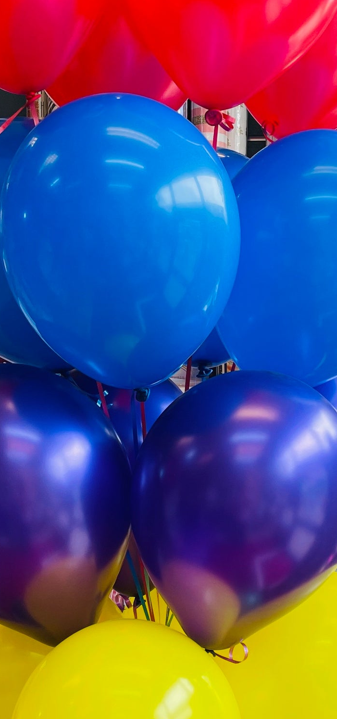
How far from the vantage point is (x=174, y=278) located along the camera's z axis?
688 mm

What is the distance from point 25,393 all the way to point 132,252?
14cm

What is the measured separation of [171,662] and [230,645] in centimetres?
6

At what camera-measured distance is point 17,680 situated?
86cm

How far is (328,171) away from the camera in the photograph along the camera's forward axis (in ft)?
2.58

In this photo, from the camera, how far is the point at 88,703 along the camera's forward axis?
666mm

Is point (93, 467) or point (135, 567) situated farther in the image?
point (135, 567)

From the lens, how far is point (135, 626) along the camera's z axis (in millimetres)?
715

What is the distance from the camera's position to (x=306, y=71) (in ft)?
2.91

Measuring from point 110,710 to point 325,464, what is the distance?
237 millimetres

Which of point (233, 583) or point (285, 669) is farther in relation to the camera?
point (285, 669)

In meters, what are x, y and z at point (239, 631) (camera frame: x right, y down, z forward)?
(0.05, 0.21, 0.71)

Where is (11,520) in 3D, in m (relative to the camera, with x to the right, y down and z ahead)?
(-0.12, 0.12, 0.69)

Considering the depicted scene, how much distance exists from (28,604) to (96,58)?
0.48 metres

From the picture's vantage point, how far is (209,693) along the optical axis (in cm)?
70

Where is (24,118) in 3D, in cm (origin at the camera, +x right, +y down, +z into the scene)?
(-14, -22, 93)

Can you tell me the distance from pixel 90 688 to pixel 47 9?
1.63 ft

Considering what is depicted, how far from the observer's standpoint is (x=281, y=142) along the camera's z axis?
828 mm

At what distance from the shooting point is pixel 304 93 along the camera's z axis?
90cm

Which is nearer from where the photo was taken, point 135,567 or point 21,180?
point 21,180

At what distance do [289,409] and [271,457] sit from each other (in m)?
0.04
